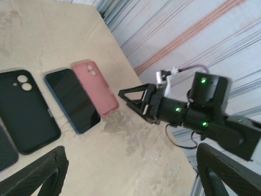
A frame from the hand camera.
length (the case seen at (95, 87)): 15.9 centimetres
